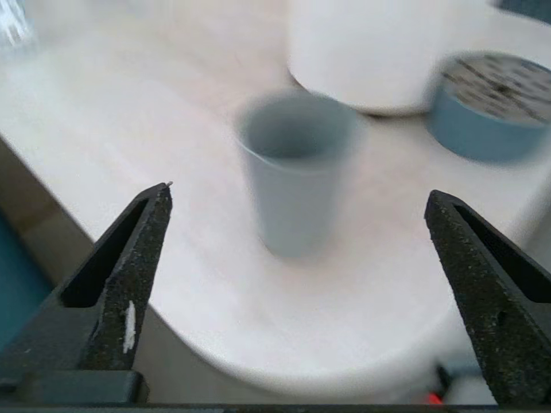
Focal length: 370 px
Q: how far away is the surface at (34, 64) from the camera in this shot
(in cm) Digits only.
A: 56.3
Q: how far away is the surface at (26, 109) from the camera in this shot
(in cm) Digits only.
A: 47.8
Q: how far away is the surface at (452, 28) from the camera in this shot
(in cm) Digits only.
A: 34.9
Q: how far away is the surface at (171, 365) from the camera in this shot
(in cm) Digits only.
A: 95.5
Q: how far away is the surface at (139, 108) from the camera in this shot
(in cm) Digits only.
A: 47.2
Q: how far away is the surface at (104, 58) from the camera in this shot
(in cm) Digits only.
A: 56.9
